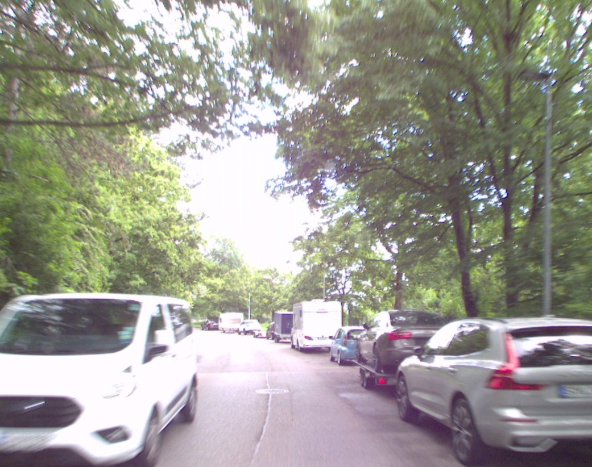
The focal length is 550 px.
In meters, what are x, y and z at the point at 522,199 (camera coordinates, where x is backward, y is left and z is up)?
(-14.11, -5.71, 0.80)

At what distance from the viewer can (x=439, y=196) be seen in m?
13.7

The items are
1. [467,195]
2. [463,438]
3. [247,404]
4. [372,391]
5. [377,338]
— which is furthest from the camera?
[467,195]

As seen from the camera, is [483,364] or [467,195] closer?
[483,364]

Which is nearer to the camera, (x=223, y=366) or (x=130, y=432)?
(x=130, y=432)

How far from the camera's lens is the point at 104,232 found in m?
20.3

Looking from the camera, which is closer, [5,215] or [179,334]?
[179,334]

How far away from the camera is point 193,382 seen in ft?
27.8

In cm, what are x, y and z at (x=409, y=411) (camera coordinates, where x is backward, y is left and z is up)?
(-840, -181, -278)

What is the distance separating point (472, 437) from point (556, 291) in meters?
5.98

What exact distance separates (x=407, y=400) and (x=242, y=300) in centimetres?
6958

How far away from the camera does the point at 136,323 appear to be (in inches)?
300

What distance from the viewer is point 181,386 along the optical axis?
24.4ft

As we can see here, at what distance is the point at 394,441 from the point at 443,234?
11.7m

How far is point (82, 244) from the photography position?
1771 cm

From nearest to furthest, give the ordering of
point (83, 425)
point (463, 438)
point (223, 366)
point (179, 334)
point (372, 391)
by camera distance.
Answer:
1. point (83, 425)
2. point (463, 438)
3. point (179, 334)
4. point (372, 391)
5. point (223, 366)

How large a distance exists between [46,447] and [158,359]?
155cm

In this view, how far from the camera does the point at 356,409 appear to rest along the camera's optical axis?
9.82 m

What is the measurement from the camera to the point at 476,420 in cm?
553

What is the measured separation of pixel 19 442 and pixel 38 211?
38.9ft

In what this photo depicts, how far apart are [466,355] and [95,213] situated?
15645 millimetres

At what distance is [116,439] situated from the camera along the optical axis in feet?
18.1

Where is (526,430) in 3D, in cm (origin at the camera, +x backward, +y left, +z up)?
(-513, -225, -189)
